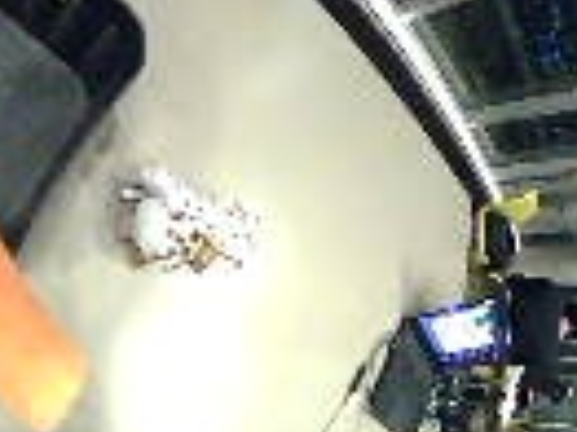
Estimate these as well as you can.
Which is nearer to us in this shot, point <301, 407> or point <403, 178>?
point <301, 407>
depth check: point <517, 59> vs point <464, 112>, which is farther
point <464, 112>
Tell me how far into the scene point <200, 288> sits, measured from the camera. (in cm)
41.7
Say the depth of point <244, 297>. (in cm)
46.6
Find the distance between point <226, 337> and the camera. (in cm)
44.1
Tell me the distance between point <244, 297> and point <403, 178>. (in cm)
56.3
Kindly provide the distance between point <464, 112> and point <200, 288>. (in cm)
300.3
What is the true 3D distance from point <226, 337> to point <301, 407>? (in cm)
22.5
